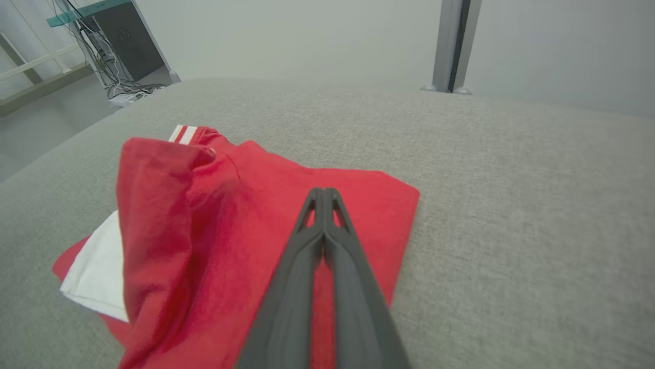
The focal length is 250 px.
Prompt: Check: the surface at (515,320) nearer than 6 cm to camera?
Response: No

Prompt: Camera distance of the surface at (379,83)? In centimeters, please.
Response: Roughly 60.2 cm

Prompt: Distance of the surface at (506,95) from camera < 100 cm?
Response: Yes

